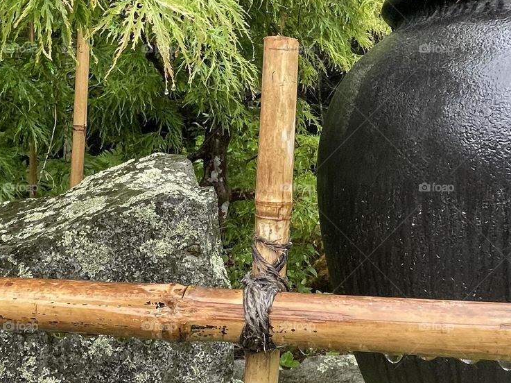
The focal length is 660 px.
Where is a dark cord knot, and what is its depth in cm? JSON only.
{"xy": [262, 295], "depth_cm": 69.6}
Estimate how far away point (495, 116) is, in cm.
80.1
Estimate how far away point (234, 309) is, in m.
0.694
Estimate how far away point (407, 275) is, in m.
0.851
